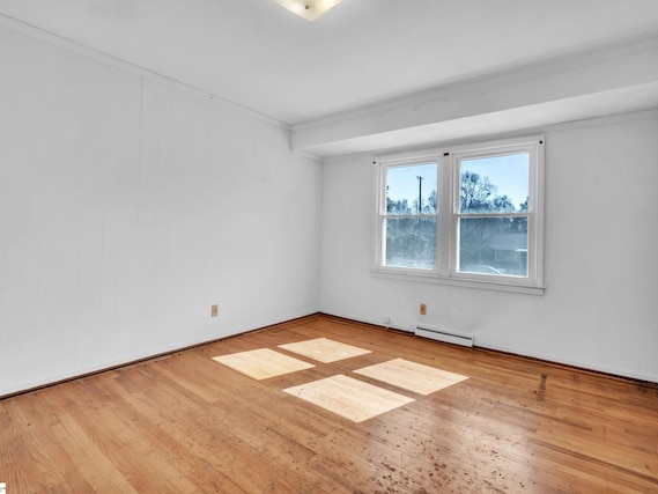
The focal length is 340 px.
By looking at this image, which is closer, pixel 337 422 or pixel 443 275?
pixel 337 422

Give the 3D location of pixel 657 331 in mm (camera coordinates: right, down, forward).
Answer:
(2678, 687, 2697)

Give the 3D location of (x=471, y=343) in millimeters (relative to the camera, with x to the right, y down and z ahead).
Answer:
(1511, 1016, 3584)

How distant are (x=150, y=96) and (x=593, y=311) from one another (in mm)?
4379

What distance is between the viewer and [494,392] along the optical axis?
2542 millimetres

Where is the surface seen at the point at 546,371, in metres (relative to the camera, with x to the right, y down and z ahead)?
(1.91, 1.10, 2.94)

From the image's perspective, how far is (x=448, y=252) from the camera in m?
3.85

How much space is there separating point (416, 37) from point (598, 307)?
8.93ft

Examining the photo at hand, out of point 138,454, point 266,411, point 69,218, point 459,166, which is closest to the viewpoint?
point 138,454

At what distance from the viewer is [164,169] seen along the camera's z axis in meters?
3.26

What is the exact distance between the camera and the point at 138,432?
2032 mm

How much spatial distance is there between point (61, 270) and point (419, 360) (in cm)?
304

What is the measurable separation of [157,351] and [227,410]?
1324 mm

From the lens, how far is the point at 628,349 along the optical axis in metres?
2.80

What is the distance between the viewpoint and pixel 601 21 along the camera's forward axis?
82.8 inches

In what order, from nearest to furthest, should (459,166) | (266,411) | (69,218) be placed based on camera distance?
(266,411), (69,218), (459,166)

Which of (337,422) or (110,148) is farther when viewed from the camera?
(110,148)

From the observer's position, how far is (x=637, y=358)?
2.77 m

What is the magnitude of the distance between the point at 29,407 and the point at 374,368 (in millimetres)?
2432

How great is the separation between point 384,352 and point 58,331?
2729 millimetres

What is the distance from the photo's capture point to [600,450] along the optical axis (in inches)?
72.0

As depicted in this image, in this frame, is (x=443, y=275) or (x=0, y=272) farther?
(x=443, y=275)

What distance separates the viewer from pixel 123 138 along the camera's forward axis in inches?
117
